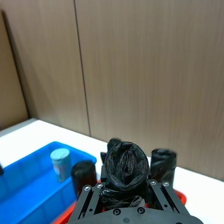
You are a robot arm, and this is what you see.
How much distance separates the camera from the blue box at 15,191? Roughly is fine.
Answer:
47 centimeters
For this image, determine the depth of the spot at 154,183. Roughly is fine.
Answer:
14 centimeters
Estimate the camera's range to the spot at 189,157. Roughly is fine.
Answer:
50 centimeters
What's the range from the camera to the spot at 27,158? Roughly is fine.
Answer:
50 centimeters
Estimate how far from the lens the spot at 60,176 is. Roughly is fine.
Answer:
48 centimeters
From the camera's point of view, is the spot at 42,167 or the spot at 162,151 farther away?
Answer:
The spot at 42,167
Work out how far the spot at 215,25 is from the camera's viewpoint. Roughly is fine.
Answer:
36 centimeters
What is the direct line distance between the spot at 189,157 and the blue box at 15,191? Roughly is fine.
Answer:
47 centimeters
